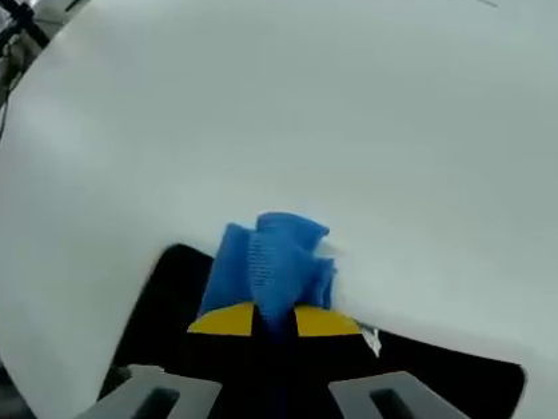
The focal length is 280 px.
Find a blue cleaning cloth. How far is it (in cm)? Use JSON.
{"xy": [266, 266], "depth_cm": 11.0}
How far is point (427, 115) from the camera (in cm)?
15.9
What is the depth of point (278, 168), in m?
0.170
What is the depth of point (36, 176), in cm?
23.9
